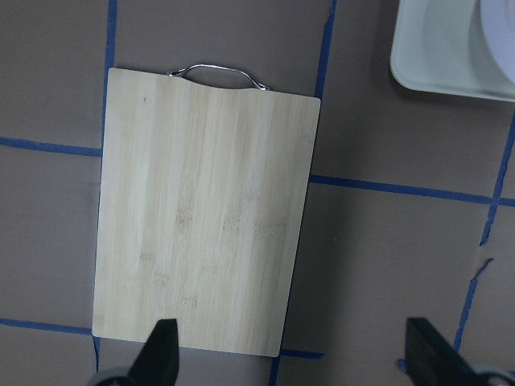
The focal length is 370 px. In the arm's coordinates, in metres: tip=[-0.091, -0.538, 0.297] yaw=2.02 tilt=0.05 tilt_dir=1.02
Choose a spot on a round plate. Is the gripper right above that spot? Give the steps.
Round plate: at (497, 12)
Going straight down, the gripper lands at: (265, 204)
Error right in the picture ≈ 0.267 m
Error up in the picture ≈ 0.215 m
Picture right, in the arm's axes = (cos(yaw), sin(yaw)) = (cos(2.02), sin(2.02)) = (-0.434, 0.901)
Picture up, in the arm's axes = (-sin(yaw), cos(yaw)) = (-0.901, -0.434)
Move = error right × picture right + error up × picture up = 0.267 × (-0.434, 0.901) + 0.215 × (-0.901, -0.434) = (-0.310, 0.147) m
New position = tip + move = (-0.091, -0.538) + (-0.310, 0.147) = (-0.401, -0.391) m
Distance to move = √((-0.310)² + 0.147²) = 0.343 m
Lined up (within 0.02 m)? 0.343 ≥ 0.02, so no
